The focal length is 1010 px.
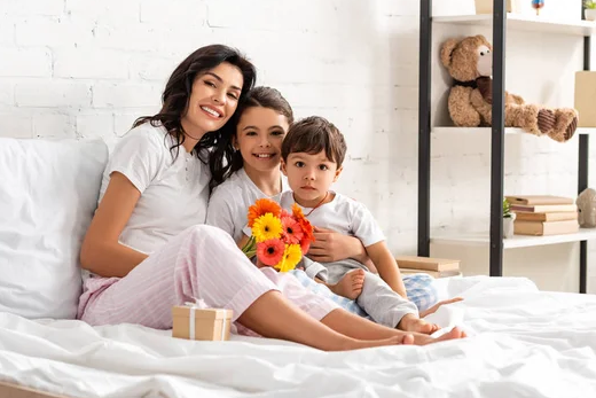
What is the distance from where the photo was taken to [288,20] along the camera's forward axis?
334cm

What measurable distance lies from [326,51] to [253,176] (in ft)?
2.95

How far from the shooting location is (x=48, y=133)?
2682 millimetres

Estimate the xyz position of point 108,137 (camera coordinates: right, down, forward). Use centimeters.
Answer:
(-54, -17, 284)

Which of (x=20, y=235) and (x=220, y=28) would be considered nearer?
(x=20, y=235)

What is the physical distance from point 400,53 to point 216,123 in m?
1.30

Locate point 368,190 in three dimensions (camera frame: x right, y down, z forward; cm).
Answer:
(25, -3, 362)

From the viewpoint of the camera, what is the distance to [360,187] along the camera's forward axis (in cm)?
359

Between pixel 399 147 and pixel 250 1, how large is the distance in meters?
0.86

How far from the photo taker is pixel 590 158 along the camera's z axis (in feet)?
14.5

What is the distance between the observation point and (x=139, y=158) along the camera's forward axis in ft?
8.00

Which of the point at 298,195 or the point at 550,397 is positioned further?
the point at 298,195

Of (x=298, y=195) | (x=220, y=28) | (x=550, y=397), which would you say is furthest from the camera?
(x=220, y=28)

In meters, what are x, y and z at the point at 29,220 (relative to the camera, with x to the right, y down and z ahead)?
(-0.62, 0.05, 2.30)

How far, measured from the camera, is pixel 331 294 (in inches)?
91.1

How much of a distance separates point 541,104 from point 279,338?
208 centimetres

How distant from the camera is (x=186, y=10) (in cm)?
303

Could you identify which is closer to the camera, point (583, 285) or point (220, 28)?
point (220, 28)

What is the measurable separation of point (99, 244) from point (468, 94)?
179cm

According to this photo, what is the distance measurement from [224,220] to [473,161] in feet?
5.31

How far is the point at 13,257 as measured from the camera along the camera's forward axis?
2246 millimetres

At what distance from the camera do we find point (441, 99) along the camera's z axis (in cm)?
374

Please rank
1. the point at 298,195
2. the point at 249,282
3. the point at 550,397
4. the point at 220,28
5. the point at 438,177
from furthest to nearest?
the point at 438,177 → the point at 220,28 → the point at 298,195 → the point at 249,282 → the point at 550,397
